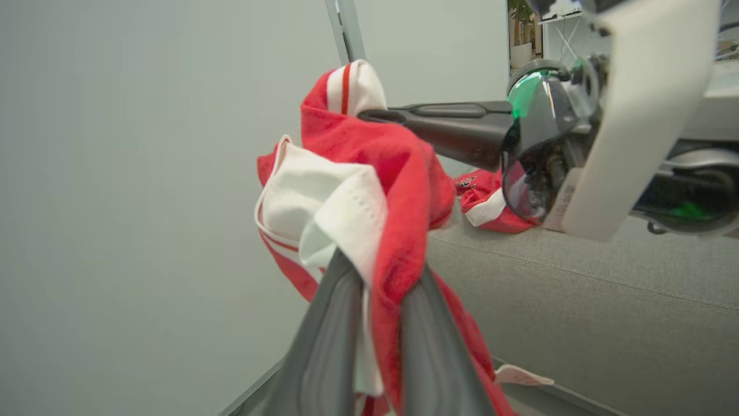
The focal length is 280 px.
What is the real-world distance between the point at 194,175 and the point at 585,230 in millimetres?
555

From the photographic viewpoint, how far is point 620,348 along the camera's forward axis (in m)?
0.359

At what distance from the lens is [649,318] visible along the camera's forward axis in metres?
0.336

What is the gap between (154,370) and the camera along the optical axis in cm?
48.3

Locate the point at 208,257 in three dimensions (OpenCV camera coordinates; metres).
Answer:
(-0.312, 0.118, 0.528)

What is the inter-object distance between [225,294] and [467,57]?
1.143 m

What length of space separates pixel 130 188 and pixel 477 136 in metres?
0.518

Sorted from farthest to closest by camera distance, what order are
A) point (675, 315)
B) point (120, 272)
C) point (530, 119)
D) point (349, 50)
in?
point (349, 50) → point (120, 272) → point (675, 315) → point (530, 119)

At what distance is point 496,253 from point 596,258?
134 mm

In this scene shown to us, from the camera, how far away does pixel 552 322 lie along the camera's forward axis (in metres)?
0.411

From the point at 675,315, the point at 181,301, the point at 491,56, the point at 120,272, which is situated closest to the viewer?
the point at 675,315

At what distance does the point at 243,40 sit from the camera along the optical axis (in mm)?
513

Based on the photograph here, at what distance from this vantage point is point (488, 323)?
1.602 feet

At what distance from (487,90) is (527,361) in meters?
1.134

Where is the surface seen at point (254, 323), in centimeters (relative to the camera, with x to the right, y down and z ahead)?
(-26.1, 28.4, 61.6)

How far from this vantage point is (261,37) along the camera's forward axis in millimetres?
537

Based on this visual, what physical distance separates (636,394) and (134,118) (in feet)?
2.751

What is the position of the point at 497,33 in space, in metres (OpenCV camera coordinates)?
(0.575, -0.746, 1.262)

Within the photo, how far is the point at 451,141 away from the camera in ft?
0.500

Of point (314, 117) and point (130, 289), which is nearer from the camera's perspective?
point (314, 117)

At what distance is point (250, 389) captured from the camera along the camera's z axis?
638 millimetres

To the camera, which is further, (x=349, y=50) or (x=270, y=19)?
(x=349, y=50)
